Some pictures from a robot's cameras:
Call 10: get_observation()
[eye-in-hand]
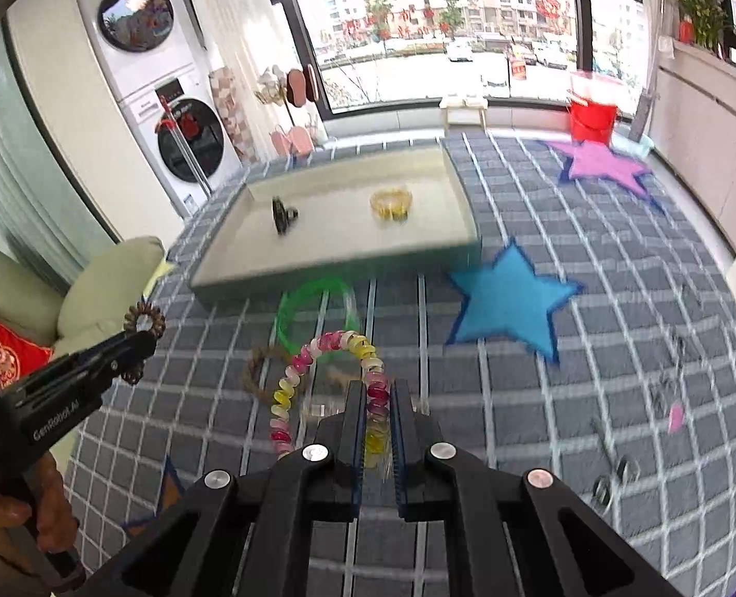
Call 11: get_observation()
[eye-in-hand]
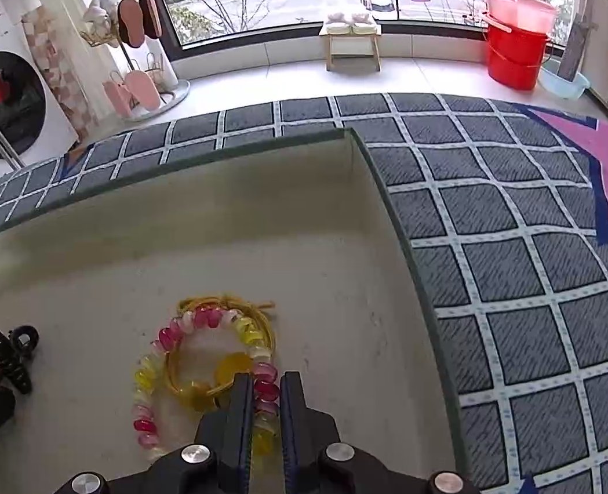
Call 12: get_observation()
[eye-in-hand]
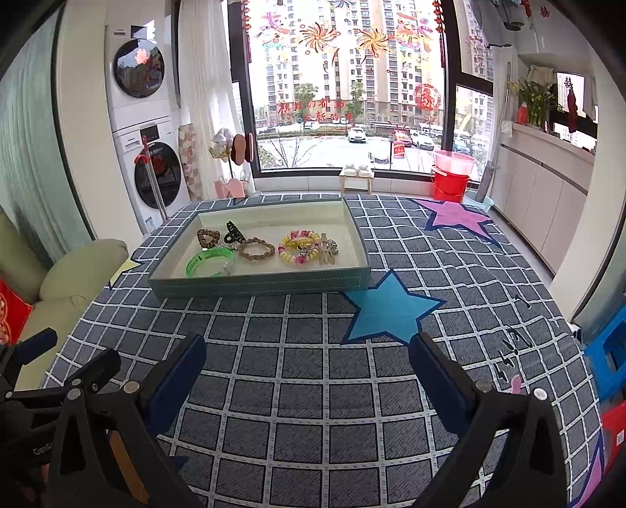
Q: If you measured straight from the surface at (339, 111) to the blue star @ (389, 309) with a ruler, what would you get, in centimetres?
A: 198
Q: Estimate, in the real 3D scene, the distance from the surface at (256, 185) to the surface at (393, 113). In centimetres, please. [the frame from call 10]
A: 174
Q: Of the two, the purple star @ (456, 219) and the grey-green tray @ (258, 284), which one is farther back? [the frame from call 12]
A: purple star
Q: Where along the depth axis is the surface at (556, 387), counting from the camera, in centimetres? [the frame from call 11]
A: 12
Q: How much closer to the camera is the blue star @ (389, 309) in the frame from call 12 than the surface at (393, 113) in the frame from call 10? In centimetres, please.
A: 154
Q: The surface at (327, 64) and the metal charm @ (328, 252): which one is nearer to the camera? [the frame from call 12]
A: metal charm @ (328, 252)
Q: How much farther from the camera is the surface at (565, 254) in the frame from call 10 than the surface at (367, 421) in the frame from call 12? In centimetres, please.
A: 10
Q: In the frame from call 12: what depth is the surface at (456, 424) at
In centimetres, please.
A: 5
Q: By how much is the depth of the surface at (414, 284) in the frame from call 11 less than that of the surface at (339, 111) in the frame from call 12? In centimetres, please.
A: 158
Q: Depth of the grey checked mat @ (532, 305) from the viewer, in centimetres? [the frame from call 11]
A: 14
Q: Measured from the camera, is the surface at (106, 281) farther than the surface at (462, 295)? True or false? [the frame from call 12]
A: true
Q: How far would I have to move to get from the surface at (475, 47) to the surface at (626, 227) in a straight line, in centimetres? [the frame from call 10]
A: 187
